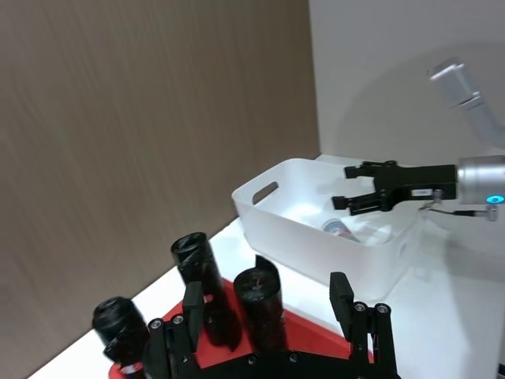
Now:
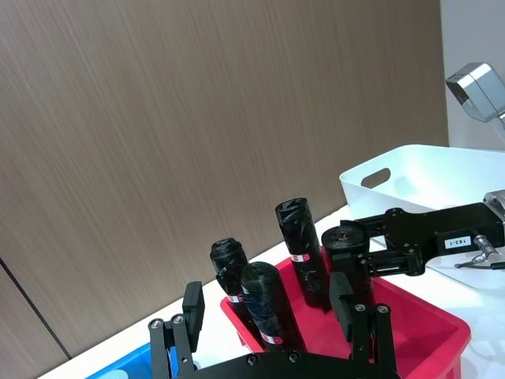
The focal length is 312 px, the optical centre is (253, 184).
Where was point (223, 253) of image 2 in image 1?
[111, 320]
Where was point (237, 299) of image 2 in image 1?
[132, 369]
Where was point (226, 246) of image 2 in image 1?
[115, 311]
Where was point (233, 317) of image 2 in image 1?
out of view
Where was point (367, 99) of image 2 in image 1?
[252, 111]
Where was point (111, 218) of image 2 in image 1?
out of view
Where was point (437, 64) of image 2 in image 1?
[309, 78]
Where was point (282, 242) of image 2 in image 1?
[173, 267]
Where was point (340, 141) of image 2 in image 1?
[228, 155]
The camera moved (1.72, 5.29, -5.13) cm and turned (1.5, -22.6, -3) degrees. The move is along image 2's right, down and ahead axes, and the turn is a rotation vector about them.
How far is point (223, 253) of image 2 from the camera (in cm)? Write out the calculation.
Same point in image 1: (111, 320)
Lens distortion: small
Corrected for the turn = (111, 320) rotated by (-1.5, 22.6, 3) degrees = (236, 313)
Parallax in y = 313 − 253 = 60 px
Pixels from centre = 313 − 184 = 129 px
Depth = (focal length × move down − pixels from centre × move ahead) ÷ parallax = (312 × 5.29 − 129 × (-5.13)) ÷ 60 = (1650.48 − (-661.77)) ÷ 60 = 2312.25 ÷ 60 = 38.5 cm
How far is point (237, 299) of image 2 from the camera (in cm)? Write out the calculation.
Same point in image 1: (132, 369)
Lens distortion: small
Corrected for the turn = (132, 369) rotated by (-1.5, 22.6, 3) degrees = (251, 363)
Parallax in y = 363 − 299 = 64 px
Pixels from centre = 363 − 184 = 179 px
Depth = (focal length × move down − pixels from centre × move ahead) ÷ parallax = (312 × 5.29 − 179 × (-5.13)) ÷ 64 = (1650.48 − (-918.27)) ÷ 64 = 2568.75 ÷ 64 = 40.1 cm
